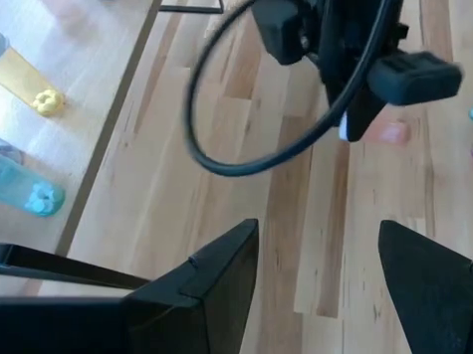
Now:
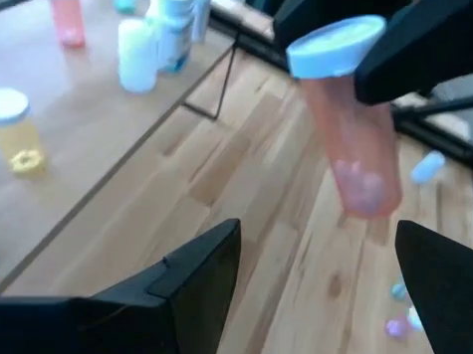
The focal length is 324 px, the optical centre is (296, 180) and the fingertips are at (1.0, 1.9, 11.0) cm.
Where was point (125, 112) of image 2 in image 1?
[112, 22]
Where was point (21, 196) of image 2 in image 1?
[57, 133]
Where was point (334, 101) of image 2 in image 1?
out of view
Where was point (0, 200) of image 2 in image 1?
[43, 141]
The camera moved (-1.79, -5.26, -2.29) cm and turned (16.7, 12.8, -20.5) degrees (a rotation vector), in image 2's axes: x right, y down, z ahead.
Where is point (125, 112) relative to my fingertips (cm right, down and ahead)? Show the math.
Same point in image 1: (112, 22)
Lens distortion: small
With the camera's turn undone = (112, 22) rotated by (-16.7, -12.8, 20.5) degrees = (91, 47)
Shift in y = 47 - 112 = -65 px
Pixels from centre = 47 - 180 = -133 px
Depth = (focal length * move down - pixels from centre * move ahead) / shift = (324 * (-5.26) - (-133) * (-2.29)) / (-65) = (-1704.24 - 304.57) / (-65) = -2008.81 / (-65) = 30.9 cm
Right of the camera = (x - centre x) * depth / focal length = (125 - 296) * 30.9 / 324 = -16.3 cm
Down from the camera = (y - centre y) * depth / focal length = (112 - 180) * 30.9 / 324 = -6.5 cm
From the fingertips = (right, down, depth) - fingertips = (-16.3, -6.5, 30.9) - (1.0, 1.9, 11.0) = (-17.3, -8.4, 19.9) cm
Between the fingers? no
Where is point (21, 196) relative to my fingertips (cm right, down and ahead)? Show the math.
Same point in image 1: (57, 133)
Lens distortion: small
With the camera's turn undone = (57, 133) rotated by (-16.7, -12.8, 20.5) degrees = (-40, 117)
Shift in y = 117 - 196 = -79 px
Pixels from centre = 117 - 180 = -63 px
Depth = (focal length * move down - pixels from centre * move ahead) / shift = (324 * (-5.26) - (-63) * (-2.29)) / (-79) = (-1704.24 - 144.27) / (-79) = -1848.51 / (-79) = 23.4 cm
Right of the camera ≈ -20.2 cm
Down from the camera ≈ 1.2 cm
From the fingertips = (right, down, depth) - fingertips = (-20.2, 1.2, 23.4) - (1.0, 1.9, 11.0) = (-21.2, -0.7, 12.4) cm
Between the fingers? no
